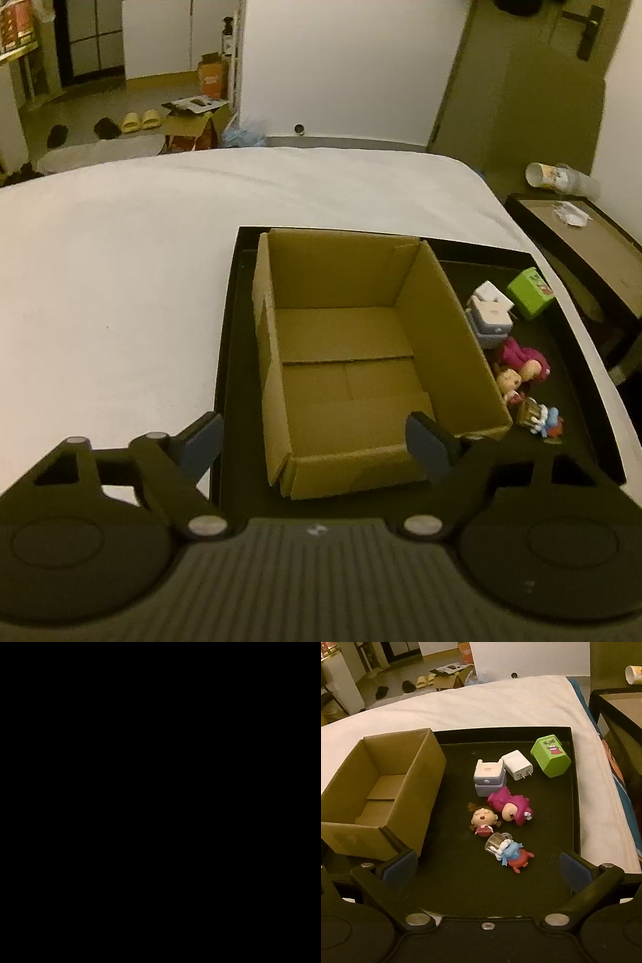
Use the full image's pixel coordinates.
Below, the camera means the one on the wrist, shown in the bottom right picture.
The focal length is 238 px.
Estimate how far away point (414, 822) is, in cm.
30.4
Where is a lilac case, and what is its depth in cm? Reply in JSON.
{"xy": [489, 778], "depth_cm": 35.5}
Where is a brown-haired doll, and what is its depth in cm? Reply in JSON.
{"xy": [482, 819], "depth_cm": 32.4}
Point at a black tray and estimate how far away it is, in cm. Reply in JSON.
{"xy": [545, 880], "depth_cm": 27.9}
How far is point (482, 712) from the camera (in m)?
0.56
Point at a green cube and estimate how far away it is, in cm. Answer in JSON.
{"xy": [551, 755], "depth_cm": 35.7}
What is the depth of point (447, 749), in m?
0.49
